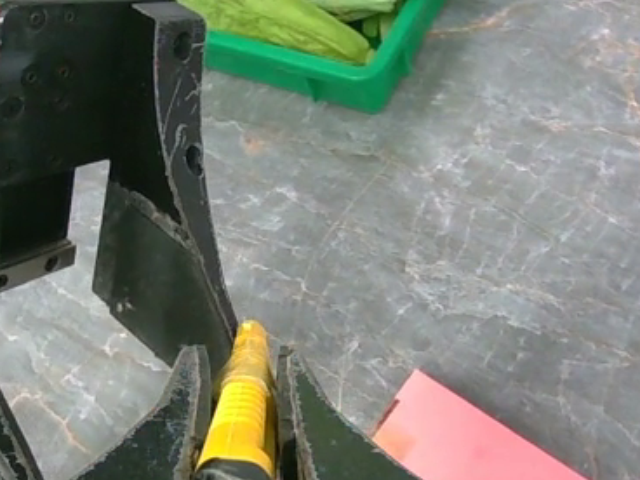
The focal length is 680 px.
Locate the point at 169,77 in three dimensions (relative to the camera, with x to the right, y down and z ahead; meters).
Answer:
(-0.042, -0.045, 0.189)

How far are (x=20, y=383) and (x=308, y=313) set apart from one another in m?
0.235

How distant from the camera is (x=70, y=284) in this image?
53.6 centimetres

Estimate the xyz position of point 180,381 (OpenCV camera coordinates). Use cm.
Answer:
(-2.5, 2.5, 11.9)

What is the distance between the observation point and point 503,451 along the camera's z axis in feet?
1.253

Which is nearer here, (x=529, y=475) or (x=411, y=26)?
(x=529, y=475)

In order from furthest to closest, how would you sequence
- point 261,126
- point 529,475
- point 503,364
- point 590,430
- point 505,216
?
point 261,126, point 505,216, point 503,364, point 590,430, point 529,475

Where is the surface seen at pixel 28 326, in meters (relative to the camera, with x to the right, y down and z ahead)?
(-0.235, 0.069, 0.527)

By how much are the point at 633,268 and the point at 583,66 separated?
159mm

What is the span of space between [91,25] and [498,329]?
1.096 feet

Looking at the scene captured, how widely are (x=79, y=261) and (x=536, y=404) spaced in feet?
1.184

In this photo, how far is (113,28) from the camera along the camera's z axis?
184 mm

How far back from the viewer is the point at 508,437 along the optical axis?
0.385 m

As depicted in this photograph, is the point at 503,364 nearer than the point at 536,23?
Yes

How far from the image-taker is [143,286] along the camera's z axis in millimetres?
210

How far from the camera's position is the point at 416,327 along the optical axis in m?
0.453

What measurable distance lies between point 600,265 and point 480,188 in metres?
0.094

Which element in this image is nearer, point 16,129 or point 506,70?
point 16,129

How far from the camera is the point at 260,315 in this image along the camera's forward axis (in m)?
0.484

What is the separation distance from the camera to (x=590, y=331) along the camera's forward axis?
1.399 feet

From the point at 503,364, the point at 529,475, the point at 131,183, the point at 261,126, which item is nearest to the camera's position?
the point at 131,183

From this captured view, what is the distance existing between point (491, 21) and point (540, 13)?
0.116ft

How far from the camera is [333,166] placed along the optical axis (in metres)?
0.526
